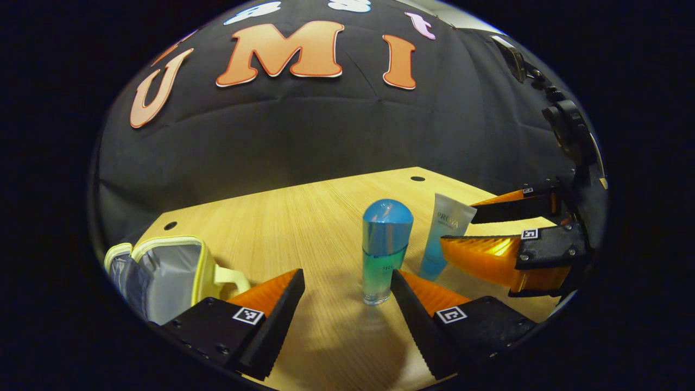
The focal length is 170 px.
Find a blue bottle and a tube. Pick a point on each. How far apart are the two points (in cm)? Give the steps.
Blue bottle: pixel (387, 219), depth: about 11.6 cm
Tube: pixel (452, 216), depth: about 14.9 cm
Difference across the image: about 7.7 cm
Depth difference = 14.9 - 11.6 = 3.3 cm
Distance = sqrt(difference across the image^2 + depth difference^2) = sqrt(7.7^2 + 3.3^2) = 8.4 cm
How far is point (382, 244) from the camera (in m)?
0.123
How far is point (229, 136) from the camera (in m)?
0.388
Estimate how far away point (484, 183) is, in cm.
66.3
